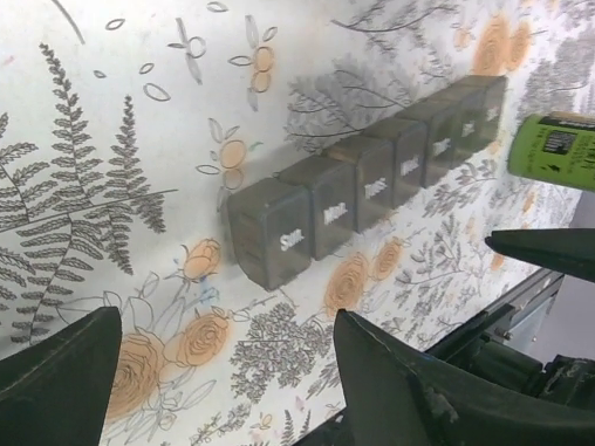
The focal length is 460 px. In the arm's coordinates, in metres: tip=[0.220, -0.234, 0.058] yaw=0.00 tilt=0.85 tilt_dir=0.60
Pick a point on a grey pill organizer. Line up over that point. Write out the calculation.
Grey pill organizer: pixel (293, 217)
Going straight down, the gripper lands at: (156, 279)
Offset right in the image: about 0.048 m
Offset up in the image: about 0.020 m
Image right, in the arm's axes = (cos(yaw), sin(yaw)) = (cos(0.00), sin(0.00)) = (1.000, 0.000)
Image up, in the arm's axes = (-sin(yaw), cos(yaw)) = (0.000, 1.000)
Move = offset right * image right + offset up * image up = 0.048 * (1.000, 0.000) + 0.020 * (0.000, 1.000) = (0.048, 0.020) m
Target = tip + move = (0.220, -0.234) + (0.048, 0.020) = (0.268, -0.214) m
Distance to move = sqrt(0.048^2 + 0.020^2) = 0.052 m
Lined up to begin with (within 0.02 m)? 0.052 >= 0.02, so no
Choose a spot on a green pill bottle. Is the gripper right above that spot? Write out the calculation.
Green pill bottle: pixel (561, 149)
Going straight down, the gripper lands at: (156, 279)
Offset right in the image: about 0.329 m
Offset up in the image: about 0.014 m
Image right, in the arm's axes = (cos(yaw), sin(yaw)) = (cos(0.00), sin(0.00)) = (1.000, 0.000)
Image up, in the arm's axes = (-sin(yaw), cos(yaw)) = (0.000, 1.000)
Move = offset right * image right + offset up * image up = 0.329 * (1.000, 0.000) + 0.014 * (0.000, 1.000) = (0.329, 0.014) m
Target = tip + move = (0.220, -0.234) + (0.329, 0.014) = (0.549, -0.220) m
Distance to move = sqrt(0.329^2 + 0.014^2) = 0.329 m
Lined up (within 0.02 m)? 0.329 >= 0.02, so no
